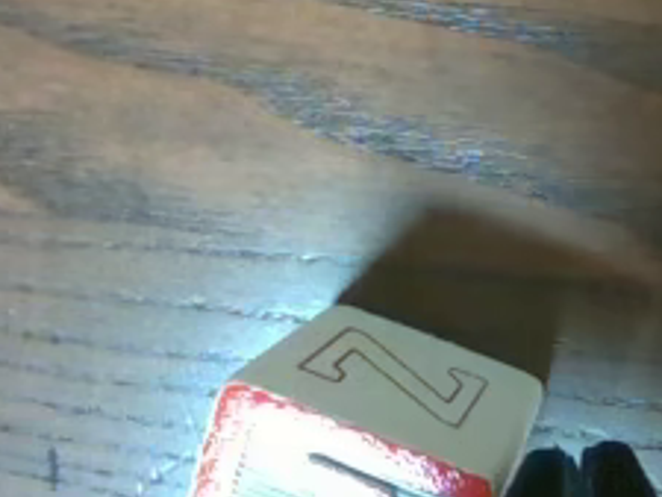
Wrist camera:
Q1. Need the closer of pixel x=578, y=322 and pixel x=534, y=486 to the camera.
A1. pixel x=534, y=486

Q2. How far away from the viewer does pixel x=10, y=107 sit, in meters? No need to be exact. Leave out the unit.
A2. 0.14

Q3. Judging from the image, how far is pixel x=469, y=389 from pixel x=10, y=107, in meters? No need to be exact. Leave out the unit.
A3. 0.07

Q4. Range to pixel x=372, y=324, in meters? No need to be exact. Leave out the unit.
A4. 0.12

Q5. what is distance between pixel x=578, y=322 and pixel x=16, y=204
Give it in meters. No need to be exact. Leave out the unit.
A5. 0.08

Q6. Relative to pixel x=469, y=389, how far back does pixel x=16, y=204 sit, in meters? No need to be exact. Leave out the unit.
A6. 0.03

